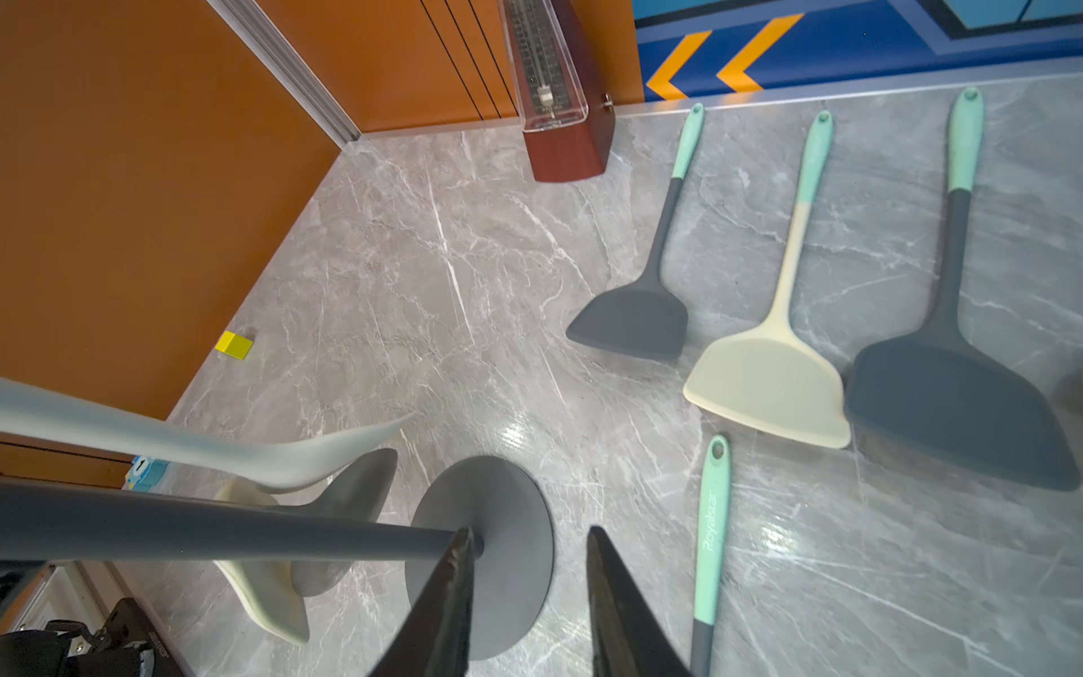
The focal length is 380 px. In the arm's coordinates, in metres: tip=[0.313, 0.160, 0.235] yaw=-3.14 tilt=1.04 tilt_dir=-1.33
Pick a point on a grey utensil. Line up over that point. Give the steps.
Grey utensil: pixel (930, 393)
Where the gripper would land: (648, 562)
Offset right in the image ≈ 0.185 m
Offset up in the image ≈ 0.084 m
Image right, in the arm's axes = (cos(yaw), sin(yaw)) = (cos(-3.14), sin(-3.14)) = (-1.000, -0.002)
Image up, in the arm's axes = (-sin(yaw), cos(yaw)) = (0.002, -1.000)
Move = offset right × image right + offset up × image up = 0.185 × (-1.000, -0.002) + 0.084 × (0.002, -1.000) = (-0.185, -0.084) m
New position = tip + move = (0.313, 0.160) + (-0.185, -0.084) = (0.128, 0.076) m
Distance to move = √((-0.185)² + (-0.084)²) = 0.203 m
Lined up before moving (within 0.02 m)? 0.203 ≥ 0.02, so no
